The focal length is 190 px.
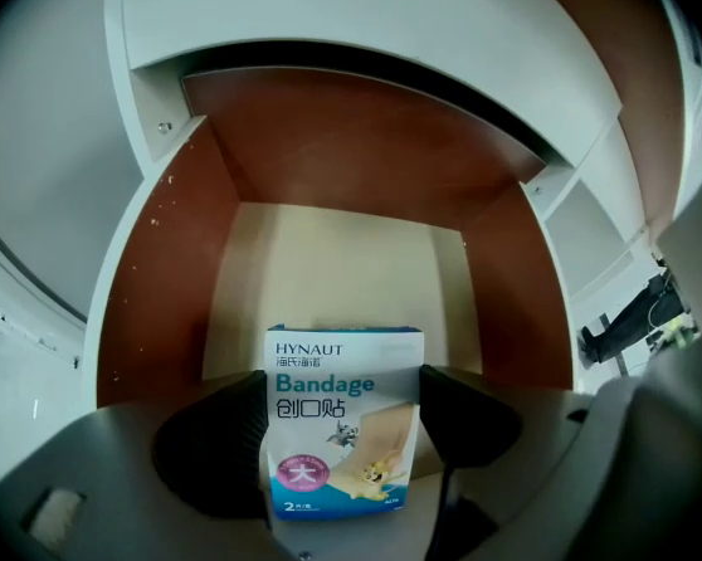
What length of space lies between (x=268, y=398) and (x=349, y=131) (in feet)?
0.573

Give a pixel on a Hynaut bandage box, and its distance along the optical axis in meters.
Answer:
(342,449), 0.090 meters

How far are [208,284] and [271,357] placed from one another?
10.3 centimetres

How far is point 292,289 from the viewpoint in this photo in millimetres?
173

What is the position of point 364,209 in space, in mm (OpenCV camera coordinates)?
(15, -78, 201)

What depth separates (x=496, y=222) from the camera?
0.169 meters

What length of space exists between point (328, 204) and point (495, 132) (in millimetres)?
161

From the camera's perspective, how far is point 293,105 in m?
0.091

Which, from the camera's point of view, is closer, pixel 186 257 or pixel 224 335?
pixel 186 257

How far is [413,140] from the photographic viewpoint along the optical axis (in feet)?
0.381

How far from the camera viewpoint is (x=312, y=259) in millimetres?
183

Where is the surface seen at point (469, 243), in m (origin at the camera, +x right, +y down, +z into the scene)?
(0.143, -0.044, 0.208)

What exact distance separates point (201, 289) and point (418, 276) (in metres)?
0.207

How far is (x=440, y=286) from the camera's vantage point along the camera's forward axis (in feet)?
0.660

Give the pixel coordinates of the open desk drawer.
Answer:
[162,284]

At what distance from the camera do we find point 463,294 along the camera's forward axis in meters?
0.202

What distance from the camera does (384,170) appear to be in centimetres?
15.0

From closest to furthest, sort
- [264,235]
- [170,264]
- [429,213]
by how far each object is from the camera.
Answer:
[170,264] < [264,235] < [429,213]

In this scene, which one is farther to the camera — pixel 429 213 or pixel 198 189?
pixel 429 213
